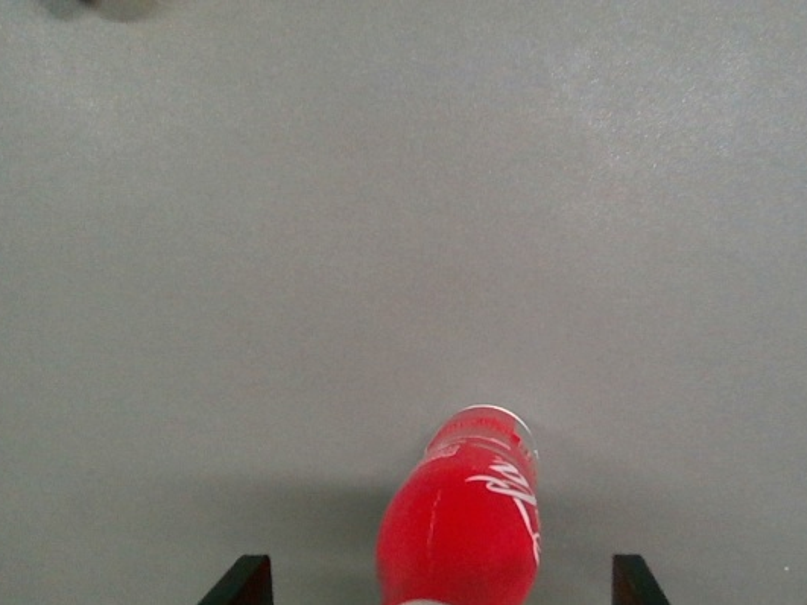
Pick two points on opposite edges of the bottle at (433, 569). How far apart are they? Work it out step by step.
Real size ≈ 4.0 cm
Endpoints: (377, 558), (529, 589)
Size in the image = sqrt((529 - 377)^2 + (589 - 558)^2) = 155 px
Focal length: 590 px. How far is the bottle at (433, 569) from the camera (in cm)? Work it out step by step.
Depth = focal length * real size / size in the image = 590 * 4.0 / 155 = 15.2 cm
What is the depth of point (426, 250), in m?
0.283
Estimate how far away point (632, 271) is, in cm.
27.8
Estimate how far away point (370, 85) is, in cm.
27.5
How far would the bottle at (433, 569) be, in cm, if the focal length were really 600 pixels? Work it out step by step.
Depth = focal length * real size / size in the image = 600 * 4.0 / 155 = 15.5 cm
